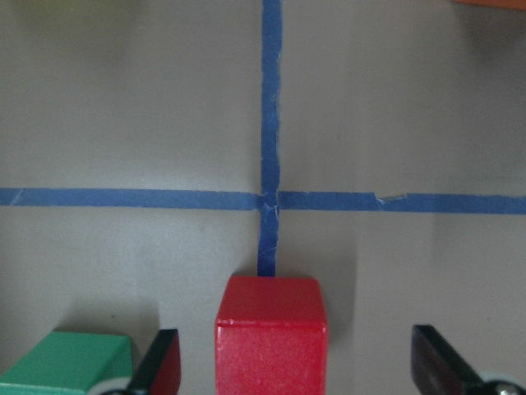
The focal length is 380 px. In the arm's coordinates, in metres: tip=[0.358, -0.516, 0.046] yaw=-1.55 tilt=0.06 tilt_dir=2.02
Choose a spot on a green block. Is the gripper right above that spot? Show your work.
Green block: pixel (68, 362)
Going straight down, the gripper lands at: (292, 332)
Error right in the image: about -0.116 m
Error up in the image: about -0.030 m
Image right, in the arm's axes = (cos(yaw), sin(yaw)) = (cos(-1.55), sin(-1.55)) = (0.021, -1.000)
Image up, in the arm's axes = (-sin(yaw), cos(yaw)) = (1.000, 0.021)
Move = error right * image right + error up * image up = -0.116 * (0.021, -1.000) + (-0.030) * (1.000, 0.021) = (-0.032, 0.115) m
Goal = tip + move = (0.358, -0.516) + (-0.032, 0.115) = (0.326, -0.401) m
Length of the move = sqrt((-0.032)^2 + 0.115^2) = 0.119 m
Lined up (within 0.02 m)? 0.119 >= 0.02, so no
